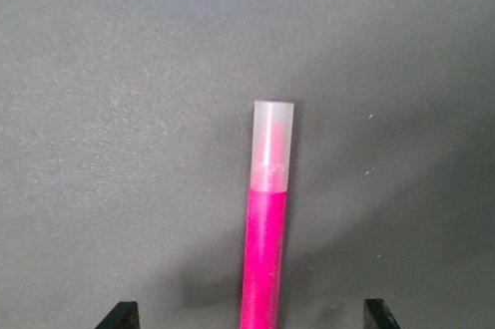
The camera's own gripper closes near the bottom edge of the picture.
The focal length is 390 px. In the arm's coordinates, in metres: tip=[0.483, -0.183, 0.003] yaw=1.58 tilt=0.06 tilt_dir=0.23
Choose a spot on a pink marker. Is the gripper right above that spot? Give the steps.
Pink marker: at (265, 285)
Going straight down, the gripper lands at: (253, 324)
Gap right in the image ≈ 0.006 m
Gap up in the image ≈ 0.018 m
Image right, in the arm's axes = (cos(yaw), sin(yaw)) = (cos(1.58), sin(1.58)) = (-0.009, 1.000)
Image up, in the arm's axes = (-sin(yaw), cos(yaw)) = (-1.000, -0.009)
Move = gap right * image right + gap up * image up = 0.006 * (-0.009, 1.000) + 0.018 * (-1.000, -0.009) = (-0.018, 0.006) m
New position = tip + move = (0.483, -0.183) + (-0.018, 0.006) = (0.465, -0.177) m
Length of the move = sqrt((-0.018)^2 + 0.006^2) = 0.019 m
Lined up (within 0.02 m)? 0.019 < 0.02, so yes
